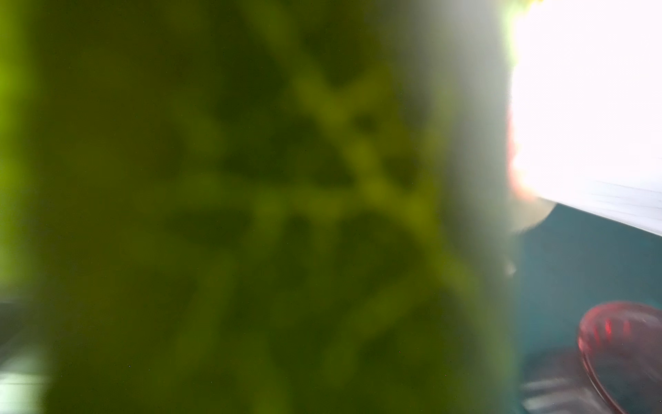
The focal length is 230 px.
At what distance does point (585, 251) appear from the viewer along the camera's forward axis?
0.443 meters

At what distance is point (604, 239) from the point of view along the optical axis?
0.449m

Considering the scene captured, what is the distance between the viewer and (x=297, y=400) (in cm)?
6.0

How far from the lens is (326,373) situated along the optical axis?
0.059 metres

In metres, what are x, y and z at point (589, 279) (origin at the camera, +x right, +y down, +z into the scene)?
(0.450, 0.127, 0.413)

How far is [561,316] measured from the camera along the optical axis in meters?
0.389

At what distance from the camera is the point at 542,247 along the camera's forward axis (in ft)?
1.537

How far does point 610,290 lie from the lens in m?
0.396

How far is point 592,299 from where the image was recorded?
393 millimetres

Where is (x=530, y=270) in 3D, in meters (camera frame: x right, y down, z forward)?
(0.370, 0.122, 0.446)

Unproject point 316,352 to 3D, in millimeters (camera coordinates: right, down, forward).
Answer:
(-6, 38, 63)

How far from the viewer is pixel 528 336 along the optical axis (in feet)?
1.256
